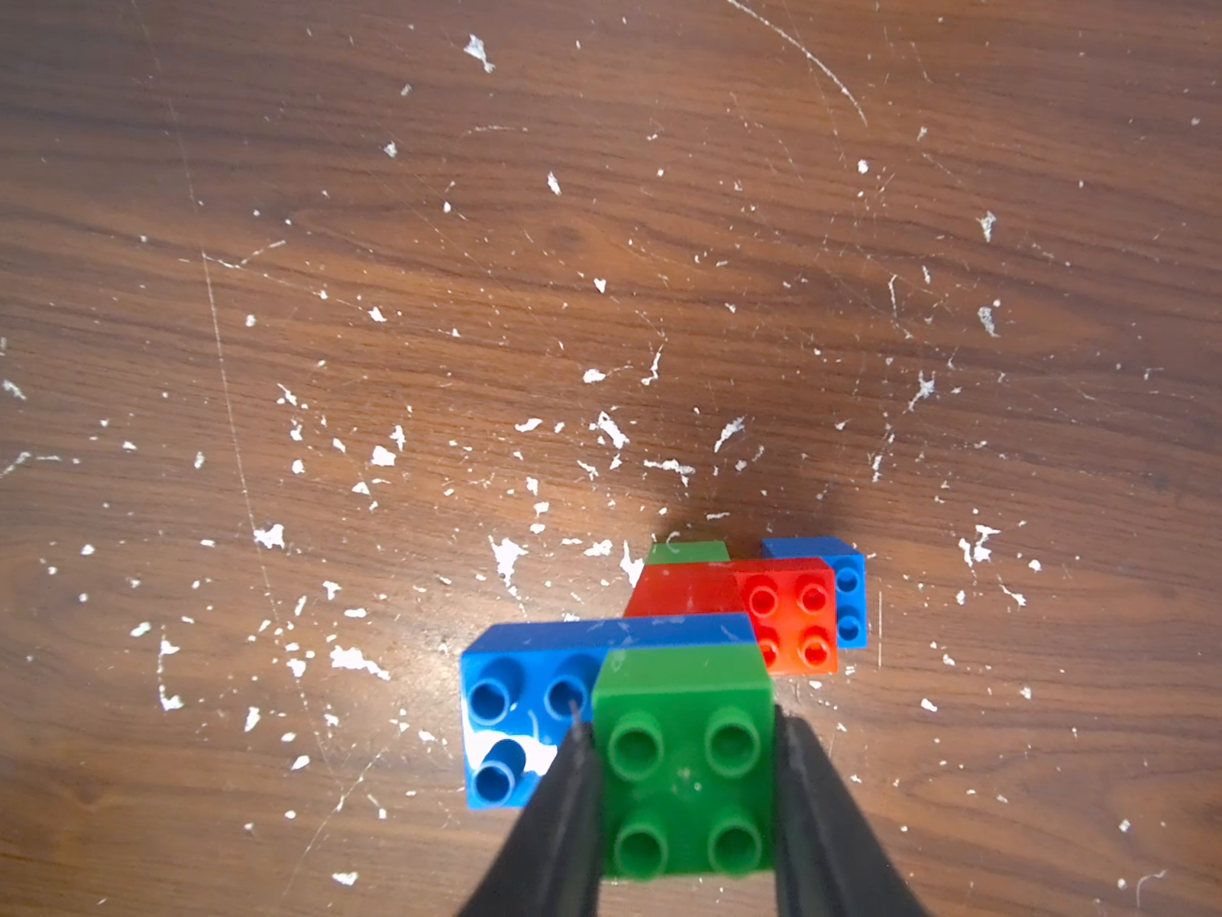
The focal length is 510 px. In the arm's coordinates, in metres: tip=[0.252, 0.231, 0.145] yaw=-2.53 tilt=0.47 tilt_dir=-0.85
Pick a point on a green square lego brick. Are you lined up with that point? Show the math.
Green square lego brick: pixel (680, 701)
Where the gripper would land: (674, 756)
Gap right in the picture ≈ 0.002 m
Gap up in the picture ≈ 0.013 m
Picture right, in the arm's axes = (cos(yaw), sin(yaw)) = (cos(-2.53), sin(-2.53)) = (-0.819, -0.574)
Picture up, in the arm's axes = (-sin(yaw), cos(yaw)) = (0.574, -0.819)
Move = gap right × picture right + gap up × picture up = 0.002 × (-0.819, -0.574) + 0.013 × (0.574, -0.819) = (0.006, -0.012) m
New position = tip + move = (0.252, 0.231) + (0.006, -0.012) = (0.258, 0.219) m
Length of the move = √(0.006² + (-0.012)²) = 0.013 m
Lined up (within 0.02 m)? 0.013 < 0.02, so yes
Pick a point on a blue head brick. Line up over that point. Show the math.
Blue head brick: pixel (528, 670)
Where the gripper would land: (674, 756)
Gap right in the picture ≈ -0.031 m
Gap up in the picture ≈ 0.010 m
Picture right, in the arm's axes = (cos(yaw), sin(yaw)) = (cos(-2.53), sin(-2.53)) = (-0.819, -0.574)
Picture up, in the arm's axes = (-sin(yaw), cos(yaw)) = (0.574, -0.819)
Move = gap right × picture right + gap up × picture up = -0.031 × (-0.819, -0.574) + 0.010 × (0.574, -0.819) = (0.031, 0.010) m
New position = tip + move = (0.252, 0.231) + (0.031, 0.010) = (0.283, 0.241) m
Length of the move = √(0.031² + 0.010²) = 0.033 m
Lined up already (within 0.02 m)? 0.033 ≥ 0.02, so no
